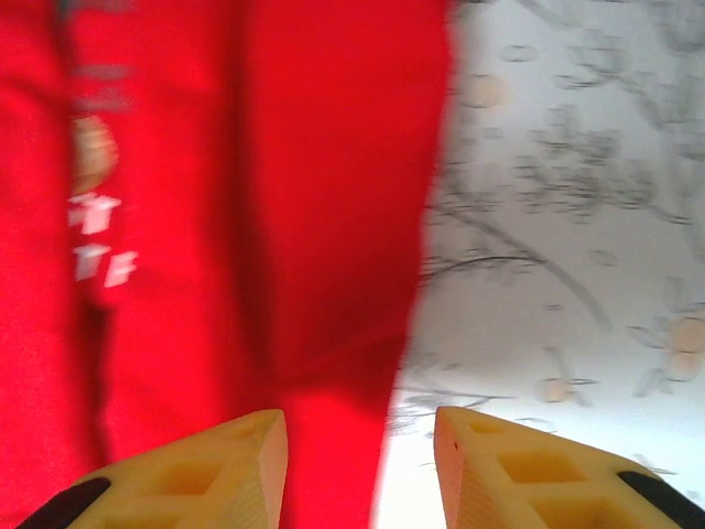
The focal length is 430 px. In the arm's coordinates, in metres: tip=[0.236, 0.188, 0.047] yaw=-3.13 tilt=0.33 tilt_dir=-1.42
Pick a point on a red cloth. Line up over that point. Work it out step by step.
Red cloth: at (275, 135)
Going straight down, the gripper lands at: (364, 382)
Offset right in the image ≈ -0.020 m
Offset up in the image ≈ 0.066 m
Image right, in the arm's axes = (cos(yaw), sin(yaw)) = (cos(-3.13), sin(-3.13)) = (-1.000, -0.012)
Image up, in the arm's axes = (-sin(yaw), cos(yaw)) = (0.012, -1.000)
Move = offset right × image right + offset up × image up = -0.020 × (-1.000, -0.012) + 0.066 × (0.012, -1.000) = (0.021, -0.066) m
Goal = tip + move = (0.236, 0.188) + (0.021, -0.066) = (0.257, 0.122) m
Distance to move = √(0.021² + (-0.066)²) = 0.069 m
Already lined up (within 0.02 m)? 0.069 ≥ 0.02, so no
